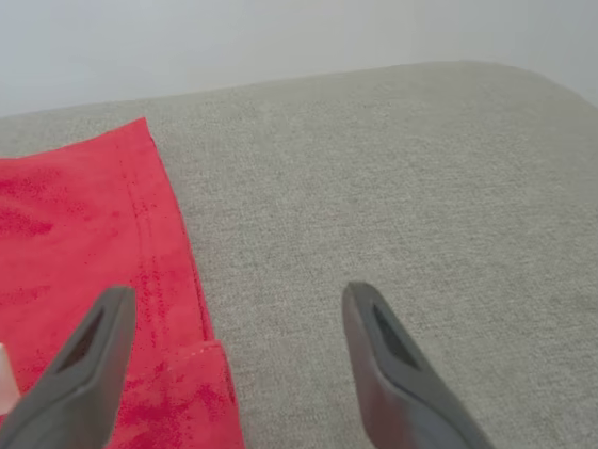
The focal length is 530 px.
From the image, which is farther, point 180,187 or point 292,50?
point 292,50

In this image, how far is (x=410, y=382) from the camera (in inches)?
3.25

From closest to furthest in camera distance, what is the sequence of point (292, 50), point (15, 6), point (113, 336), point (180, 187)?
1. point (113, 336)
2. point (180, 187)
3. point (15, 6)
4. point (292, 50)

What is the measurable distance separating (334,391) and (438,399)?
0.228 feet

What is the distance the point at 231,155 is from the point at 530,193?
0.132 meters

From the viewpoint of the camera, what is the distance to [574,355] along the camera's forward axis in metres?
0.163

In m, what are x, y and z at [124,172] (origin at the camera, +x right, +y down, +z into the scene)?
(-0.078, -0.023, 0.229)

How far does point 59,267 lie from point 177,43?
0.353m

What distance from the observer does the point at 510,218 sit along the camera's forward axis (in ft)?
0.711

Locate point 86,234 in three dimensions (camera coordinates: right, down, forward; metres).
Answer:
(-0.082, 0.003, 0.195)

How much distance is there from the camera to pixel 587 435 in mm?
141

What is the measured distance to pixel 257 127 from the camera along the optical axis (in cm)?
27.2

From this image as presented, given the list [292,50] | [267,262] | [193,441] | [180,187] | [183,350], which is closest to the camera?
[193,441]

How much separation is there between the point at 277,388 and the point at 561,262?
0.118m

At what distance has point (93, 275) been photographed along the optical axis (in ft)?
0.572

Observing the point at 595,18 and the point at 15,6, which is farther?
the point at 595,18

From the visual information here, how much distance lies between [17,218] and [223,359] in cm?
11.1

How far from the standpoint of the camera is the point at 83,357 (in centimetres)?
8.1

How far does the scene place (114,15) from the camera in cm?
45.8

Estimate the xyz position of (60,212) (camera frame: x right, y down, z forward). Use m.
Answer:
(-0.097, -0.005, 0.207)

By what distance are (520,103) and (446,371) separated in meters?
0.198

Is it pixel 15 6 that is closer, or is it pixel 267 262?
pixel 267 262

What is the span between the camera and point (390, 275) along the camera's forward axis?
185mm
